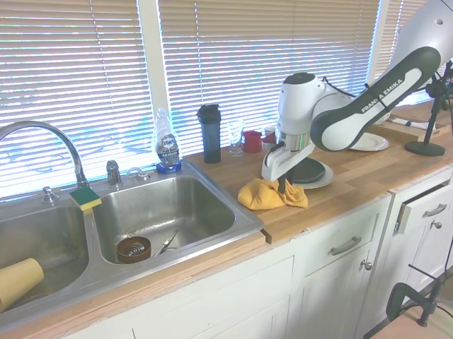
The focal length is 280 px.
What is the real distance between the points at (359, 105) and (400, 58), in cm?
10.2
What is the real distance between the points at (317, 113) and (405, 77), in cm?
17.1
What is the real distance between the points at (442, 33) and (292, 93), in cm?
27.4
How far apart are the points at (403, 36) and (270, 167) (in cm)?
37.9
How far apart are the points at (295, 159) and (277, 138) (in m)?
0.09
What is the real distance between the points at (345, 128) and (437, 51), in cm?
19.3
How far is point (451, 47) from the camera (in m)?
0.49
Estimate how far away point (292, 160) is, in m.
0.77
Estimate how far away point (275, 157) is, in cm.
70.0
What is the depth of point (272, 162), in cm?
70.3
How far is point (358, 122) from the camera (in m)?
0.55
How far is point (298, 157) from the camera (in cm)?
78.1
